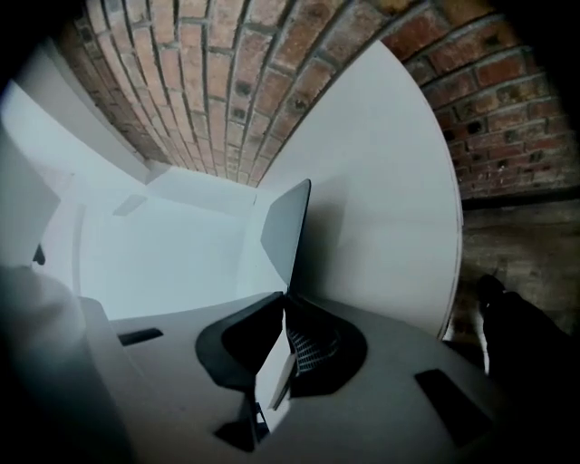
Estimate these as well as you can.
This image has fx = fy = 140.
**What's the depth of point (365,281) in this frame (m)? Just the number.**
0.076

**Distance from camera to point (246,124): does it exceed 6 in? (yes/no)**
Yes

